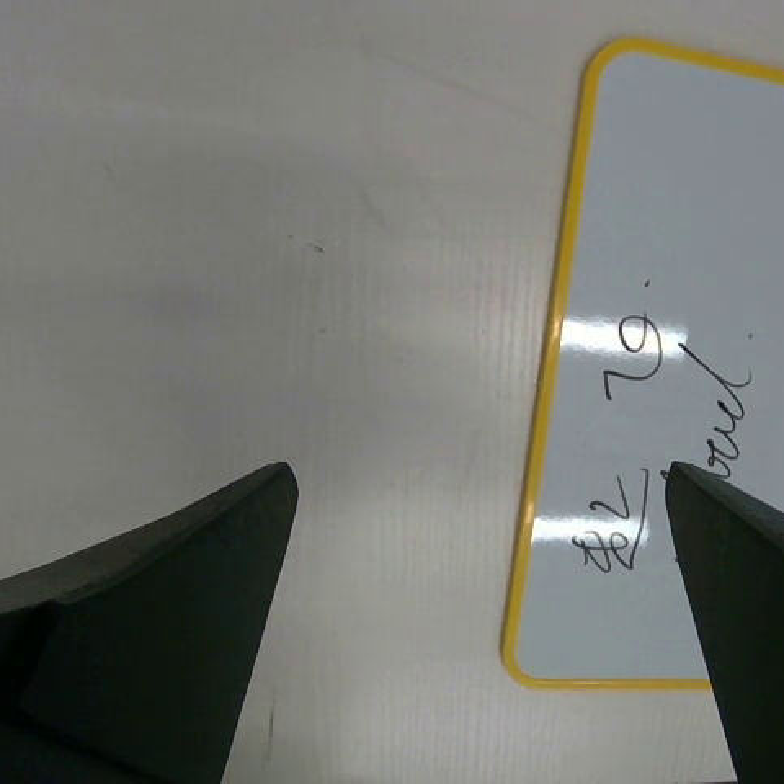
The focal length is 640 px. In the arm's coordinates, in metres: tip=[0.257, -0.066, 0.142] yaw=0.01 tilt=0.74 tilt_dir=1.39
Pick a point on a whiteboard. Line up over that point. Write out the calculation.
Whiteboard: pixel (773, 227)
Going straight down, the gripper lands at: (431, 390)
Gap right in the picture ~ 0.159 m
Gap up in the picture ~ 0.071 m
Picture right, in the arm's axes = (cos(yaw), sin(yaw)) = (cos(0.01), sin(0.01)) = (1.000, 0.010)
Picture up, in the arm's axes = (-sin(yaw), cos(yaw)) = (-0.010, 1.000)
Move = gap right * picture right + gap up * picture up = 0.159 * (1.000, 0.010) + 0.071 * (-0.010, 1.000) = (0.158, 0.073) m
Target = tip + move = (0.257, -0.066) + (0.158, 0.073) = (0.415, 0.007) m
Length of the move = sqrt(0.158**2 + 0.073**2) = 0.174 m
Lined up already (within 0.02 m)? 0.174 >= 0.02, so no
